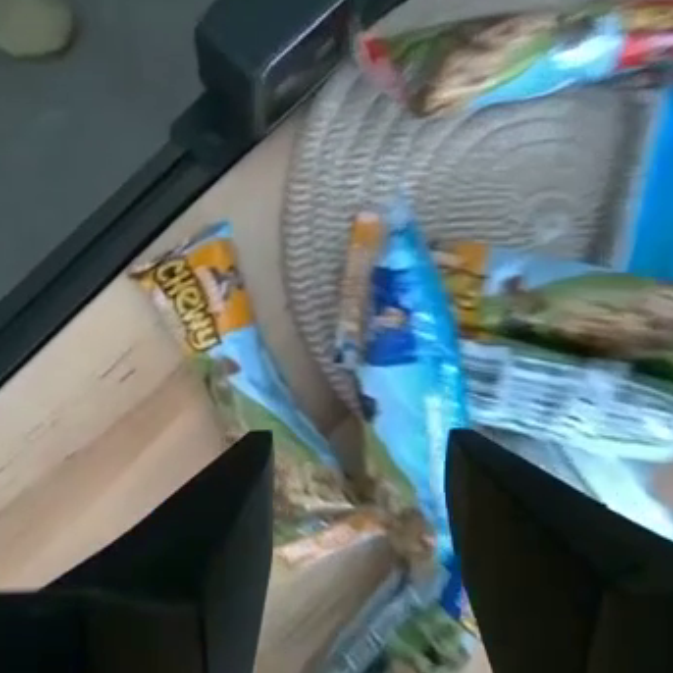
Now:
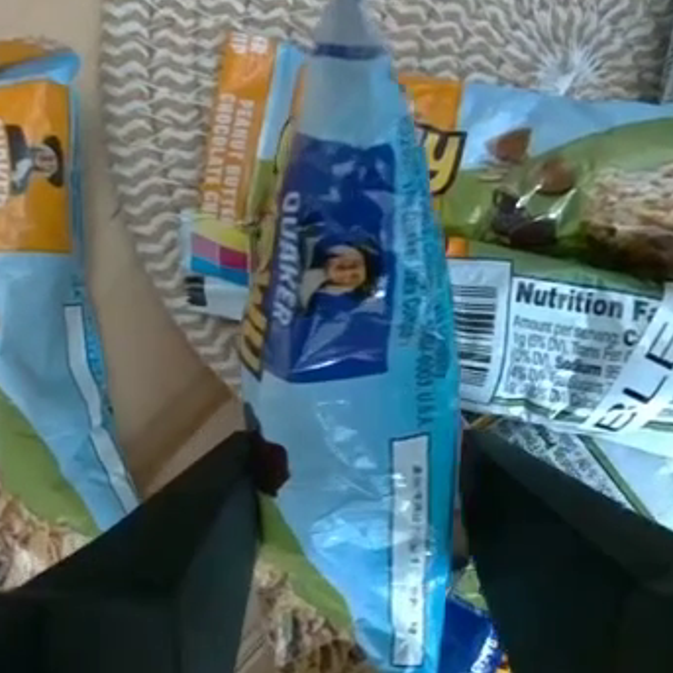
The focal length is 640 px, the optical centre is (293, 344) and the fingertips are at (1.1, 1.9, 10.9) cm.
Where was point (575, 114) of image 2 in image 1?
[547, 270]
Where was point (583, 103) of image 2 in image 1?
[554, 261]
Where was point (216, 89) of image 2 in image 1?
[350, 241]
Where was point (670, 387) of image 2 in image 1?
[593, 415]
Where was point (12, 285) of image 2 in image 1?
[242, 348]
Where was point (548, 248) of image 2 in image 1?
[531, 339]
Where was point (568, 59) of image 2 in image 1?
[554, 220]
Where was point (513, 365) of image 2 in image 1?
[510, 401]
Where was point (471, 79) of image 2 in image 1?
[494, 236]
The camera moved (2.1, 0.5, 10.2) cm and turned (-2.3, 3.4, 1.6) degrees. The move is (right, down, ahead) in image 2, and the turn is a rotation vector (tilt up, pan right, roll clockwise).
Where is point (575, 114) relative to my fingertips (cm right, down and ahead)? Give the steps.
Match in image 1: (547, 270)
Lens distortion: small
With the camera's turn undone = (547, 270) rotated by (2.3, -3.4, -1.6) degrees = (503, 239)
Parallax in y = 239 - 114 = 125 px
Pixels from centre = 239 - 344 = -105 px
Depth = (focal length * move down - pixels from centre * move ahead) / parallax = (640 * 0.5 - (-105) * 10.2) / 125 = (320 - (-1071)) / 125 = 1391 / 125 = 11.1 cm
Right of the camera = (x - centre x) * depth / focal length = (575 - 293) * 11.1 / 640 = 4.9 cm
Down from the camera = (y - centre y) * depth / focal length = (114 - 344) * 11.1 / 640 = -4.0 cm
Offset = (right, down, depth) - fingertips = (4.9, -4.0, 11.1) - (1.1, 1.9, 10.9) = (3.8, -5.9, 0.2) cm
Between the fingers? no
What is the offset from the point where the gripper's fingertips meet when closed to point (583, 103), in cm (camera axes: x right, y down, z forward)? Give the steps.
Match in image 1: (554, 261)
Lens distortion: small
With the camera's turn undone = (554, 261) rotated by (2.3, -3.4, -1.6) degrees = (509, 230)
Parallax in y = 230 - 103 = 127 px
Pixels from centre = 230 - 344 = -114 px
Depth = (focal length * move down - pixels from centre * move ahead) / parallax = (640 * 0.5 - (-114) * 10.2) / 127 = (320 - (-1162.8)) / 127 = 1482.8 / 127 = 11.7 cm
Right of the camera = (x - centre x) * depth / focal length = (583 - 293) * 11.7 / 640 = 5.3 cm
Down from the camera = (y - centre y) * depth / focal length = (103 - 344) * 11.7 / 640 = -4.4 cm
Offset = (right, down, depth) - fingertips = (5.3, -4.4, 11.7) - (1.1, 1.9, 10.9) = (4.2, -6.3, 0.8) cm
Between the fingers? no
